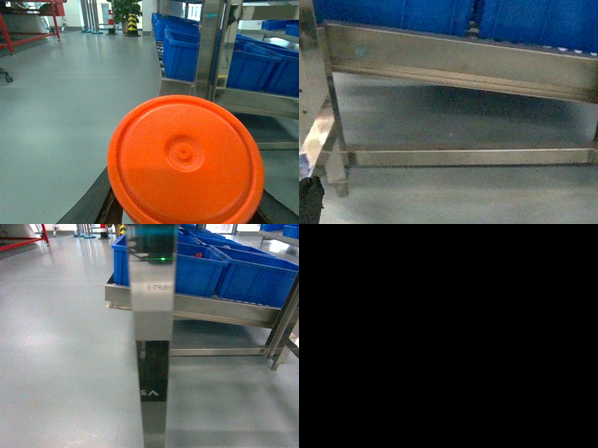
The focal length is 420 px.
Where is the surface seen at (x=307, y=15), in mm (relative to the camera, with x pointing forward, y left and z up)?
(676, 229, 159)

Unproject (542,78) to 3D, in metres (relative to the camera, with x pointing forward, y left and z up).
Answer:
(0.866, -0.194, 0.072)

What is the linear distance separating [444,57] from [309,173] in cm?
34.1

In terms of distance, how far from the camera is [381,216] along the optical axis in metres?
0.854

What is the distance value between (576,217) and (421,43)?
47.1cm

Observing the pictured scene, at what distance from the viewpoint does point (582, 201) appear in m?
0.894

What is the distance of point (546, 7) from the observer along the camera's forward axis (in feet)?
2.759

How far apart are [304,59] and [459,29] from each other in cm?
31.7

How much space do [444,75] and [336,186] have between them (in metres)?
0.322

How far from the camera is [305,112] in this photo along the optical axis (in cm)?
83.3

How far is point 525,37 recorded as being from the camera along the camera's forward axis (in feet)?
2.887

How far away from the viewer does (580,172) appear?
0.969m

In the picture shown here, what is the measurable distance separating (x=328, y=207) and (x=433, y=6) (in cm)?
46.4

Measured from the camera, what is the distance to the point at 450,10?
833mm

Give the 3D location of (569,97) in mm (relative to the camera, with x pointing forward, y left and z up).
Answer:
(891, -257, 31)

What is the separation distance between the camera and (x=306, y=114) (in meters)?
0.836

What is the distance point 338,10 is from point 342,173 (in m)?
0.331

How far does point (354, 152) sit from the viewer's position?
910mm
